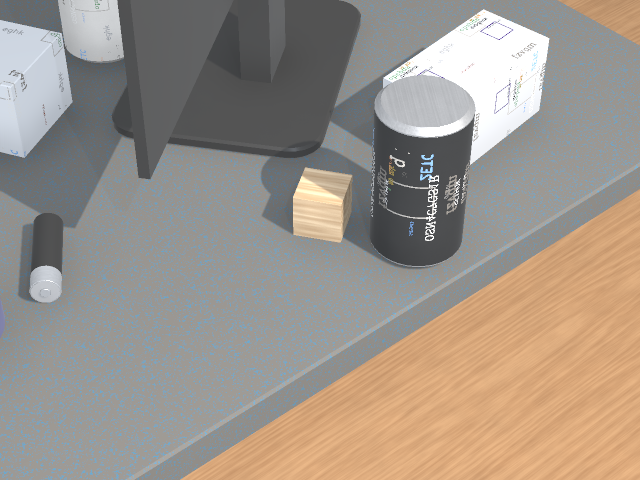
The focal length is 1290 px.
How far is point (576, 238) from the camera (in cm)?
213.5
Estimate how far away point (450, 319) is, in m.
1.996
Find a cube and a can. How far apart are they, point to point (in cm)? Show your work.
Cube: at (322, 204), depth ≈ 89.9 cm
Can: at (420, 169), depth ≈ 83.6 cm
Offset in the image plane ≈ 6.7 cm
Depth offset = 89.9 - 83.6 = 6.3 cm
Straight-line distance = √(offset in the image plane² + depth offset²) = √(6.7² + 6.3²) = 9.2 cm
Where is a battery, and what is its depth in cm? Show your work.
Position in the image: (46, 258)
Opposite edges: (31, 257), (61, 258)
Size in the image = √((61 - 31)² + (258 - 257)²) = 30 px
Physical size ≈ 2.0 cm
Distance from the camera = focal length × physical size / size in the image = 1290 × 2.0 / 30 = 86.0 cm
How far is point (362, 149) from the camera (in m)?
0.998
